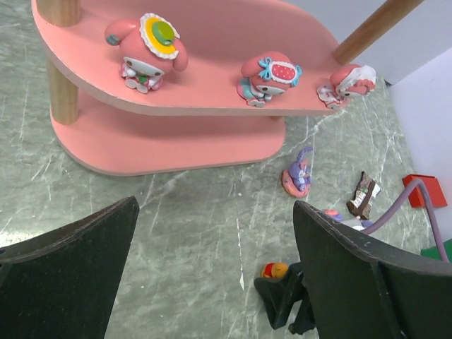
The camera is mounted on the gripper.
### Right or left: which way to slide the gripper toward the pink-white toy near (354, 81)?
right

### Do I correct left or right to get aligned with the bottom tier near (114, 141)?
left

### tcp to the pink-white toy near (354, 81) along the approach axis, how far
approx. 19 cm

### Give the straight-line distance between the wooden post near (393, 10) and the tool tip.
approx. 34 cm

